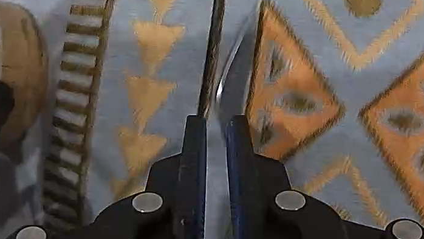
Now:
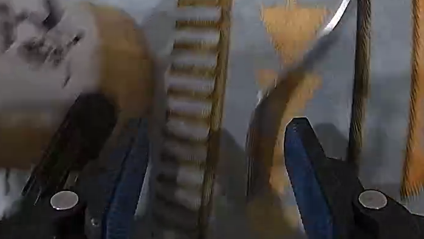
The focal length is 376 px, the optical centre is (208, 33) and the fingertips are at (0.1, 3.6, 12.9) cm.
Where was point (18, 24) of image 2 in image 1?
out of view
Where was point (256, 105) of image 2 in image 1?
[123, 102]
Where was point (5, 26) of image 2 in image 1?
out of view
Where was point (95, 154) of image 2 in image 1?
out of view
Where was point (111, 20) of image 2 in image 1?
[13, 21]
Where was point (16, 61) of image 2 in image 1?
out of view
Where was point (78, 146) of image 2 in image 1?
out of view
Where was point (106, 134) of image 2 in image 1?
[3, 119]
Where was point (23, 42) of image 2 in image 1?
out of view
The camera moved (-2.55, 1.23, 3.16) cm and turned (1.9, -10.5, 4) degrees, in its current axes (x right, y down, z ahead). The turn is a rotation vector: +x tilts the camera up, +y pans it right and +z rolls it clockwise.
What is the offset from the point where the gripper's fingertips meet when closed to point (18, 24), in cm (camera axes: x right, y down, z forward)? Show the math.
Match in image 1: out of view, so can't triangulate
Depth ≈ 12.0 cm
Right of the camera ≈ -6.7 cm
Down from the camera ≈ -0.3 cm
Offset = (right, down, depth) − fingertips = (-6.7, -0.3, 12.0) − (0.1, 3.6, 12.9) = (-6.8, -3.9, -0.9) cm
Between the fingers? no
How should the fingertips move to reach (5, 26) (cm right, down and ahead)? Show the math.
Match in image 1: out of view, so can't triangulate
Depth ≈ 11.4 cm
Right of the camera ≈ -6.9 cm
Down from the camera ≈ -0.2 cm
Offset = (right, down, depth) − fingertips = (-6.9, -0.2, 11.4) − (0.1, 3.6, 12.9) = (-7.0, -3.8, -1.5) cm
Between the fingers? no
